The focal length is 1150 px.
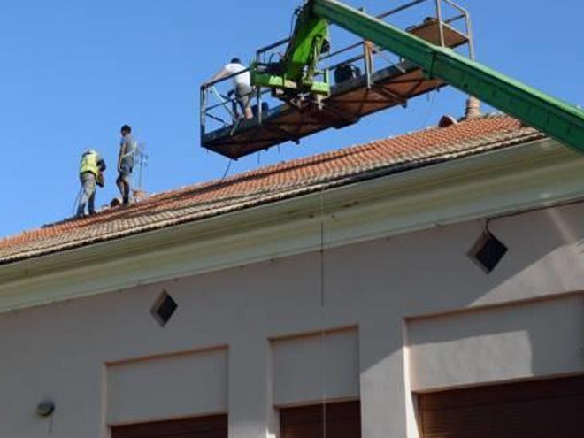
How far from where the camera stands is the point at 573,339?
37.9ft

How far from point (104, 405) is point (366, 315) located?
3937 mm

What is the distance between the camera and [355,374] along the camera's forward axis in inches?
505

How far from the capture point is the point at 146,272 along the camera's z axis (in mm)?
14843

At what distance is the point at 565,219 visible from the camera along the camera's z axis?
38.9 feet

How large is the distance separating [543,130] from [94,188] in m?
12.5

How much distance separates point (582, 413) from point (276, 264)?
412 centimetres

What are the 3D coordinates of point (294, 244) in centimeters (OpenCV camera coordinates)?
(3, 30, 1364)

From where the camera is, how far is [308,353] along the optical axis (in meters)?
13.3

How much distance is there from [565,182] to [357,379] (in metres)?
3.17

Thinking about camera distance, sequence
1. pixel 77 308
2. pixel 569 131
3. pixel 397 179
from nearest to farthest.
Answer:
pixel 569 131 → pixel 397 179 → pixel 77 308

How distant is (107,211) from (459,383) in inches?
396

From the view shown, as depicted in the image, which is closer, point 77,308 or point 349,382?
point 349,382

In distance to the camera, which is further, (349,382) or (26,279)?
(26,279)

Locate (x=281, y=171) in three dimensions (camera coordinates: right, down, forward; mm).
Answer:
(-166, -782, 18794)

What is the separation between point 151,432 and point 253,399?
173 centimetres

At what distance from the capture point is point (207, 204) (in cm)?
1576

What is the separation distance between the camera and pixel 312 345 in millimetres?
13272

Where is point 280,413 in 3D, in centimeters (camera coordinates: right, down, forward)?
(-14, 227, 1340)

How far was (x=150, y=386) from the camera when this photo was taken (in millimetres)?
14457

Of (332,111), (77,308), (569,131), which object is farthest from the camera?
(332,111)

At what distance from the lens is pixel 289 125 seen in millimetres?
19025
